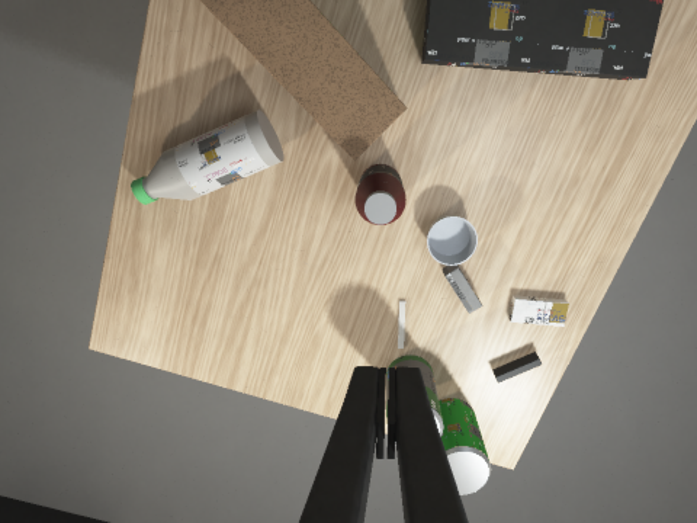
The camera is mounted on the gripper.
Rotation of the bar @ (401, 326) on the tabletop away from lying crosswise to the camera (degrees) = 90
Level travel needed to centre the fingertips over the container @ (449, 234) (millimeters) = 104
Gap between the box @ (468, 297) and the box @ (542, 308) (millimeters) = 45
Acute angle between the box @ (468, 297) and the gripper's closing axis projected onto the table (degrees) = 56
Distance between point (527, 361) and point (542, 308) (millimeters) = 77
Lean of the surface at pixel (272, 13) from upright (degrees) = 90
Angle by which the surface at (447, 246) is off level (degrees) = 1
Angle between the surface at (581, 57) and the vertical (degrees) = 90
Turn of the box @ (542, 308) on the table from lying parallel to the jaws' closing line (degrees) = 5
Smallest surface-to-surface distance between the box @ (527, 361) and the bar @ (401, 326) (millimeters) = 129
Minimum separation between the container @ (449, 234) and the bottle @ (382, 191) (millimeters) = 50
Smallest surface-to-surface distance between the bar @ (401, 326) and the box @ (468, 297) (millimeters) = 63
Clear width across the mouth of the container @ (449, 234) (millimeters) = 58
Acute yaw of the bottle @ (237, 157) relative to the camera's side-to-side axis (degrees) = 24
